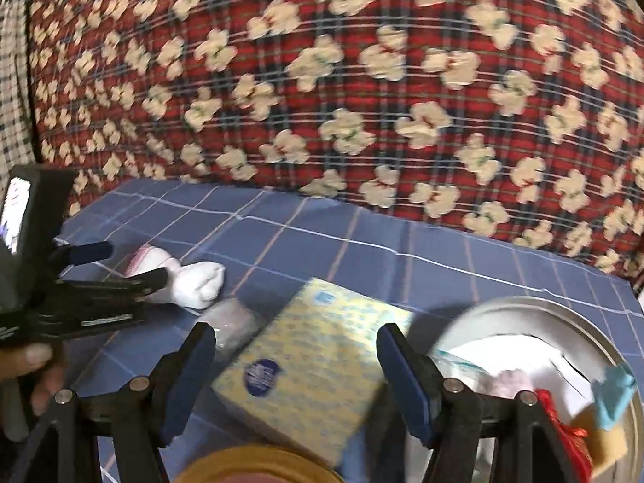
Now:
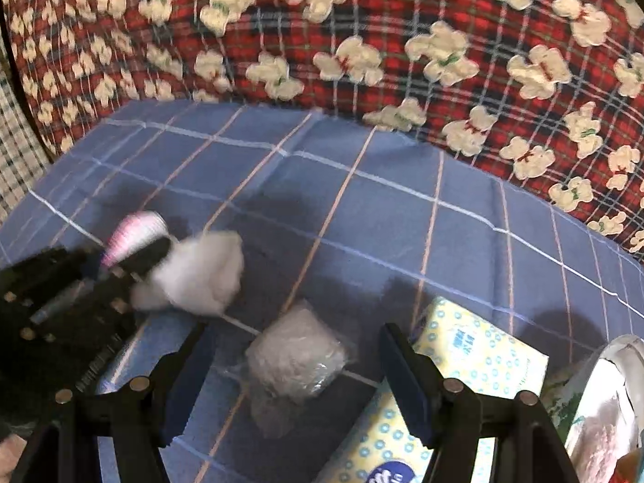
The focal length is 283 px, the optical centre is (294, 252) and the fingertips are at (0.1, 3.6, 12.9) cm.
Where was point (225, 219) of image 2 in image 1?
[194, 256]
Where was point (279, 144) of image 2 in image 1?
[237, 212]
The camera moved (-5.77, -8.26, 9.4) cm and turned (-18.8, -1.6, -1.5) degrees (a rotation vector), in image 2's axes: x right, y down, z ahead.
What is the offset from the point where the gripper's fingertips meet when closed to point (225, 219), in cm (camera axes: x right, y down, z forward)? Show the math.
In image 1: (194, 256)
Lens distortion: small
Without the rotation = (194, 256) rotated by (18.8, 1.6, 1.5) degrees = (199, 158)
Disparity in y = 158 - 219 = -61 px
Pixels from centre = 158 - 252 = -94 px
Depth = (focal length * move down - pixels from centre * move ahead) / disparity = (283 * (-8.26) - (-94) * 9.4) / (-61) = (-2337.58 - (-883.6)) / (-61) = -1453.98 / (-61) = 23.8 cm
Right of the camera: about -6.0 cm
Down from the camera: about -2.8 cm
Offset = (right, down, depth) - fingertips = (-6.0, -2.8, 23.8) - (0.1, 3.6, 12.9) = (-6.1, -6.4, 10.9) cm
Is that point where the fingertips would close? no
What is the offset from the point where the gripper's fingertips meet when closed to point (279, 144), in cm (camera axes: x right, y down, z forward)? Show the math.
In image 1: (237, 212)
Lens distortion: small
Without the rotation = (237, 212) rotated by (18.8, 1.6, 1.5) degrees = (242, 108)
Disparity in x = 242 - 279 = -37 px
Pixels from centre = 242 - 294 = -52 px
Depth = (focal length * move right - pixels from centre * move ahead) / disparity = (283 * (-5.77) - (-52) * 9.4) / (-37) = (-1632.91 - (-488.8)) / (-37) = -1144.11 / (-37) = 30.9 cm
Right of the camera: about -1.7 cm
Down from the camera: about -12.3 cm
Offset = (right, down, depth) - fingertips = (-1.7, -12.3, 30.9) - (0.1, 3.6, 12.9) = (-1.8, -15.9, 18.0) cm
Is that point where the fingertips would close? no
